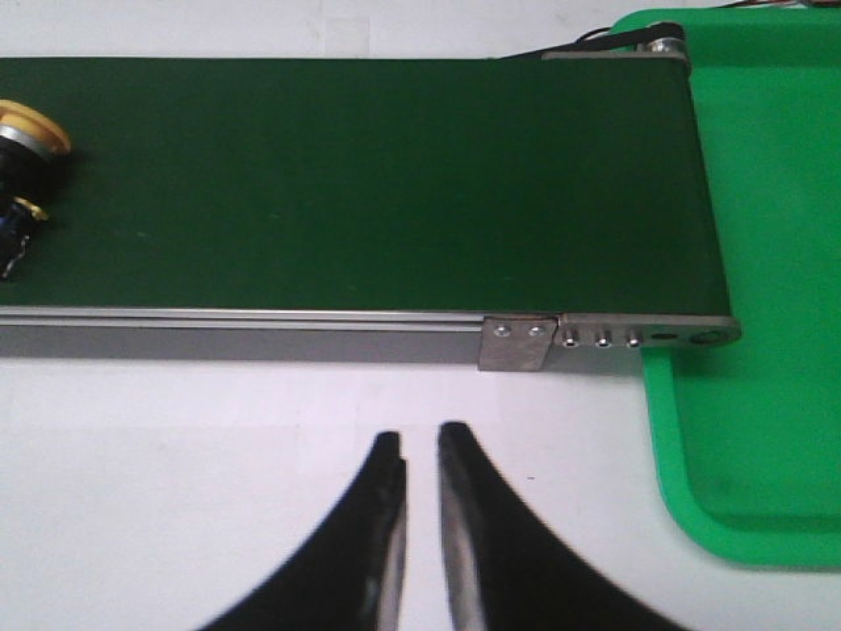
how much further forward from the fingertips to the green tray @ x=745, y=413
Roughly is fine. Write numbers in words.

Twenty centimetres.

gripper has to go left to reach the green tray @ x=745, y=413? Yes or no?

No.

